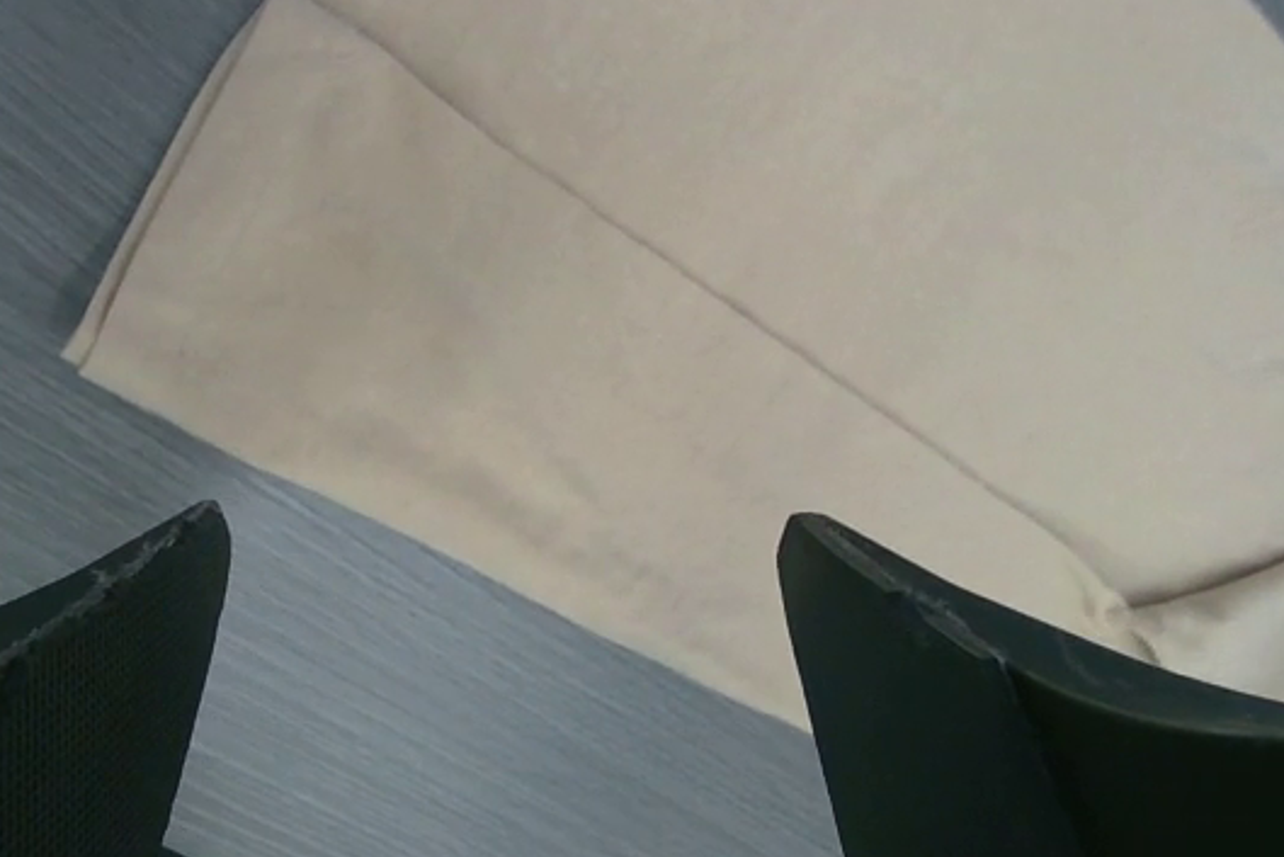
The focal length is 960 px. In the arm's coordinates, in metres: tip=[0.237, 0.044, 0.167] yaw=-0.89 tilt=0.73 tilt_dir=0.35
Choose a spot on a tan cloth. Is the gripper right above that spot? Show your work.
Tan cloth: at (875, 197)
Going straight down, the gripper lands at: (374, 374)
Error right in the picture ~ 0.175 m
Error up in the picture ~ 0.055 m
Picture right, in the arm's axes = (cos(yaw), sin(yaw)) = (cos(-0.89), sin(-0.89)) = (0.629, -0.777)
Picture up, in the arm's axes = (-sin(yaw), cos(yaw)) = (0.777, 0.629)
Move = error right * picture right + error up * picture up = 0.175 * (0.629, -0.777) + 0.055 * (0.777, 0.629) = (0.153, -0.101) m
Goal = tip + move = (0.237, 0.044) + (0.153, -0.101) = (0.390, -0.057) m
Length of the move = sqrt(0.153**2 + (-0.101)**2) = 0.183 m
Lined up (within 0.02 m)? 0.183 >= 0.02, so no
